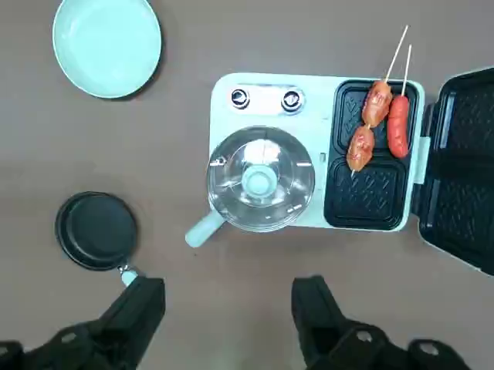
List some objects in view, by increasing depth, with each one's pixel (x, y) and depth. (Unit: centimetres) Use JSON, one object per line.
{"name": "pot with glass lid", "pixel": [260, 179], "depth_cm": 39.9}
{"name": "red sausage skewer", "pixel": [398, 114], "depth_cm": 47.3}
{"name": "mint green plate", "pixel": [106, 48], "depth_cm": 54.6}

